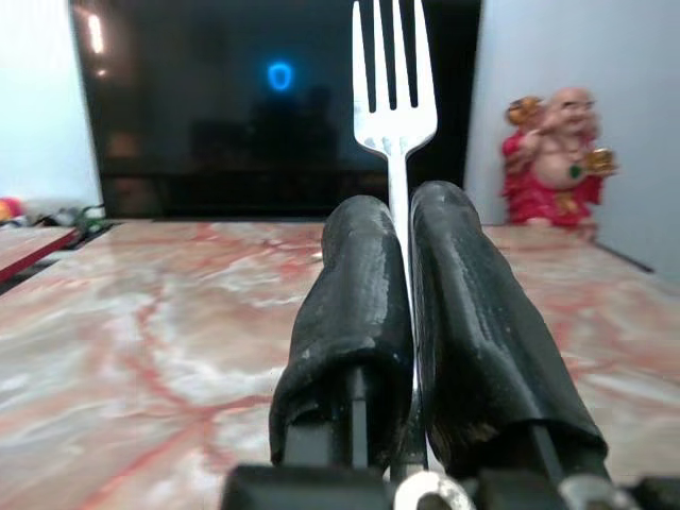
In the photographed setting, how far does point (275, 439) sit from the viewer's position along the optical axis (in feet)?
0.227

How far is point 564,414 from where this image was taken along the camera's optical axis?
6.3cm

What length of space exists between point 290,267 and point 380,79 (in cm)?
50.6

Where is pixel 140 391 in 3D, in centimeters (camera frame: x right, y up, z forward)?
(-15.8, -11.2, 34.0)

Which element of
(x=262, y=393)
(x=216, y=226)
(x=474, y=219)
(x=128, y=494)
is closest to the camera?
(x=474, y=219)

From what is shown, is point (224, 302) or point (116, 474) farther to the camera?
point (224, 302)

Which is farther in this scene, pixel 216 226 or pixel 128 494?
pixel 216 226

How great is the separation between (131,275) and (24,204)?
962 mm

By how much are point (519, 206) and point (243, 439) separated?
109.6 cm

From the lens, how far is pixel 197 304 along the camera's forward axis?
1.614ft

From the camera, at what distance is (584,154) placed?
1141 mm

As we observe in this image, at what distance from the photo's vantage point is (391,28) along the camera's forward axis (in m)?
0.125

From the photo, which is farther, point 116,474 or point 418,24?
point 116,474

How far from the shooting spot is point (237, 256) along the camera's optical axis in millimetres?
657

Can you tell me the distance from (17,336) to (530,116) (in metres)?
1.197

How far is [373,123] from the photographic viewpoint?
117 millimetres

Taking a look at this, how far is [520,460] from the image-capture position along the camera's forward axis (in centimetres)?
6.5

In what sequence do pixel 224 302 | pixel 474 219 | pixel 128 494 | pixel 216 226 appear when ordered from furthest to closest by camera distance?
pixel 216 226 → pixel 224 302 → pixel 128 494 → pixel 474 219

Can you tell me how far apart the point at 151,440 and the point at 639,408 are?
36.6 centimetres

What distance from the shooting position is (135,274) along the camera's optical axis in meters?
0.582

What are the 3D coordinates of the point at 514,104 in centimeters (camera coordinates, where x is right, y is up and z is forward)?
(48.2, 40.2, 118.1)

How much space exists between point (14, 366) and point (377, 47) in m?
0.416

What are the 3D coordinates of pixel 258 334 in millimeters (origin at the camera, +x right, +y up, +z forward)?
(-81, -84, 430)
